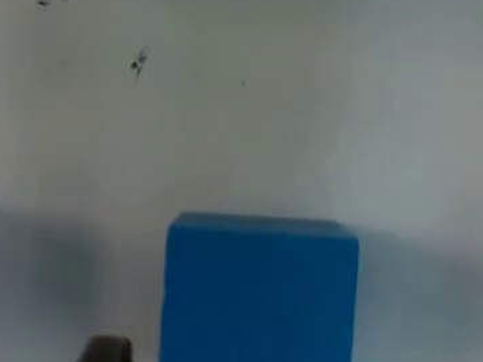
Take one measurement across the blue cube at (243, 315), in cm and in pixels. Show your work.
Actual size ≈ 5.0 cm
Endpoints: (162, 310), (354, 324)
Apparent size = √((354 - 162)² + (324 - 310)²) = 193 px
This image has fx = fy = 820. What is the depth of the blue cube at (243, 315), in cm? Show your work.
Distance from the camera = focal length · actual size / apparent size = 820 · 5.0 / 193 = 21.2 cm
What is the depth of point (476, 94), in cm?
26.1
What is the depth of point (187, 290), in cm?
21.8
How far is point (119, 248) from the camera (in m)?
0.271
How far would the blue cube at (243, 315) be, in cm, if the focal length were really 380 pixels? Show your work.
Distance from the camera = focal length · actual size / apparent size = 380 · 5.0 / 193 = 9.8 cm
